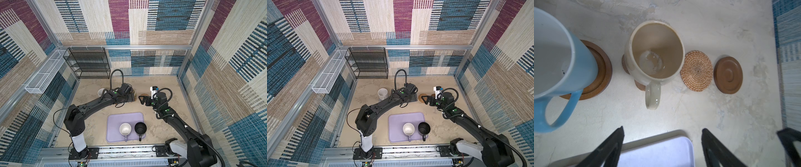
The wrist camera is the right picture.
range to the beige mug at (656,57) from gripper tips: 168 mm
